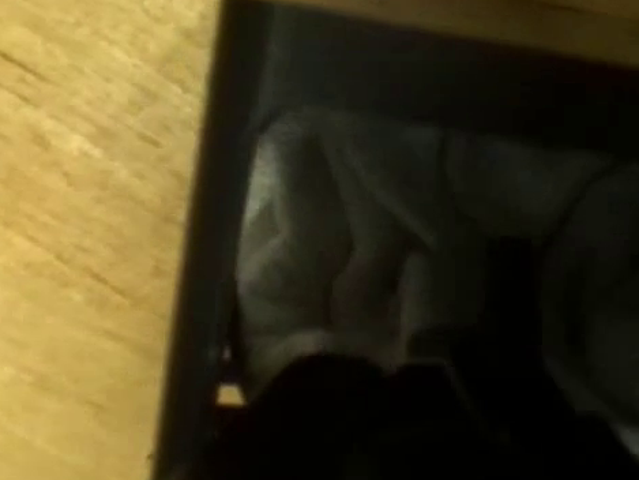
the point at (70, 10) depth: 22.7cm
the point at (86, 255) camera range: 24.5cm
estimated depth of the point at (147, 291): 24.8cm
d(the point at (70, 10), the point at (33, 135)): 3.0cm
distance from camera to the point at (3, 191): 24.0cm
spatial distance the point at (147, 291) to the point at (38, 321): 2.6cm
